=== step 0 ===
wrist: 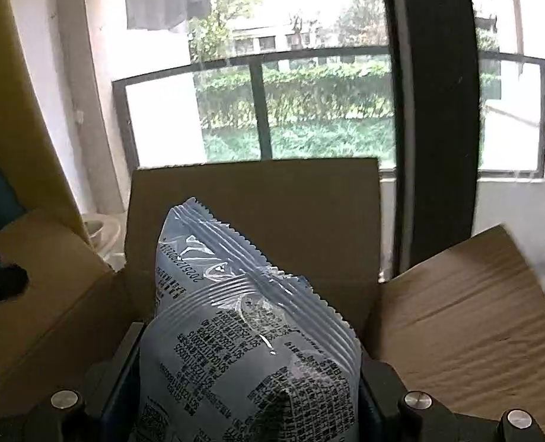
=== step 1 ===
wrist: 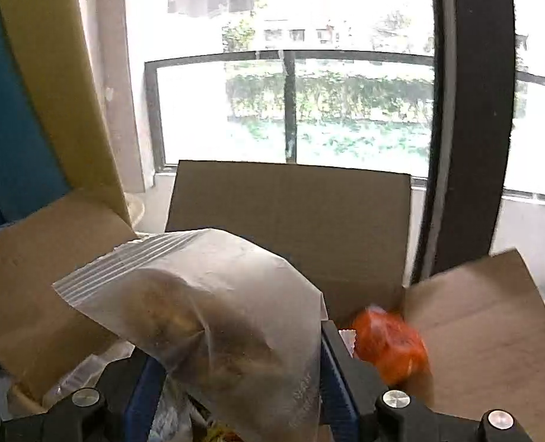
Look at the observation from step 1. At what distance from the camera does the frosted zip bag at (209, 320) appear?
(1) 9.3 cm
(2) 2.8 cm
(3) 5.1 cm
1

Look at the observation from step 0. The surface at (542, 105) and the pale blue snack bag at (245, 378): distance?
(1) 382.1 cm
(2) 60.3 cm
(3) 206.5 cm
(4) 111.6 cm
3

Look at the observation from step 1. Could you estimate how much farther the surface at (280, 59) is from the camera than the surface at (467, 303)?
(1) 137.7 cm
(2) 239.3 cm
1

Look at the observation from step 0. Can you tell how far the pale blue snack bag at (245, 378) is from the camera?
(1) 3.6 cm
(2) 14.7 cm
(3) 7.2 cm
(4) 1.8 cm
3

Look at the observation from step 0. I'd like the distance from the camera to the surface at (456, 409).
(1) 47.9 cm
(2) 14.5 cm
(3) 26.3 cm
2

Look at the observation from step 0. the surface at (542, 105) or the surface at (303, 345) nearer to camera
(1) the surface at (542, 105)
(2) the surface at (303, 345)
2

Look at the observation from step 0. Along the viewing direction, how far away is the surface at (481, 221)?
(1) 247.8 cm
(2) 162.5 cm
2

